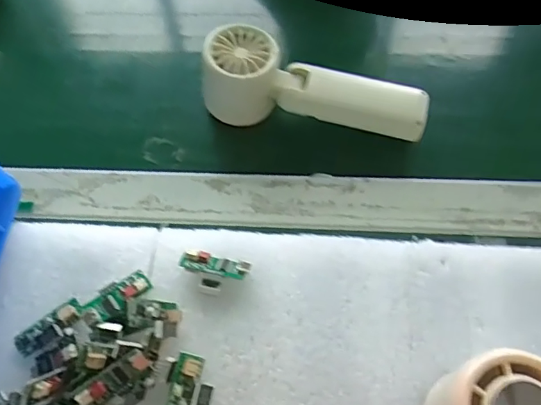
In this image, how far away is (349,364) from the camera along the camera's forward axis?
266 millimetres

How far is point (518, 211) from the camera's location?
339 mm

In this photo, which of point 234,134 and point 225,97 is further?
point 234,134

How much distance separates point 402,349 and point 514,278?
81 millimetres

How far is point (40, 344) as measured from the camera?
10.52 inches

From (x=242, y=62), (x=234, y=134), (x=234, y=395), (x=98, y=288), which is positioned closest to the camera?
(x=234, y=395)

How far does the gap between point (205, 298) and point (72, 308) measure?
2.93 inches

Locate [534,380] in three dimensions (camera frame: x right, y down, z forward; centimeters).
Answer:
(11.1, 7.5, 21.0)

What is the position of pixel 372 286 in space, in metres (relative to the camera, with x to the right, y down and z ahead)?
(0.059, 0.048, 0.287)

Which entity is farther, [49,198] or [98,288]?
[49,198]

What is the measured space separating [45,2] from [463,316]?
2.289ft

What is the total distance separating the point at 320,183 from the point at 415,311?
0.386 feet

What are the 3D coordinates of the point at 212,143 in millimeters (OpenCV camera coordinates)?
(-47, -48, 405)

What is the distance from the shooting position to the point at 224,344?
0.274 m

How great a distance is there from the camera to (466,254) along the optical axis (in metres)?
0.294

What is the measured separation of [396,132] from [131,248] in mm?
201

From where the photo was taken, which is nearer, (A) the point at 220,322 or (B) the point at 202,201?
(A) the point at 220,322

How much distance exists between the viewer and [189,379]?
262mm

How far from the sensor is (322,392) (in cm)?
25.9

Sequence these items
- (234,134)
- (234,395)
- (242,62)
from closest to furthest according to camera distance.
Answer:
1. (234,395)
2. (242,62)
3. (234,134)

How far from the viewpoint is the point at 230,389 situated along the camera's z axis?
0.264m

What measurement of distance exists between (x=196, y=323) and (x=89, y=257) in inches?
3.15

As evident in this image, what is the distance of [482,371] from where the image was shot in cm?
21.3
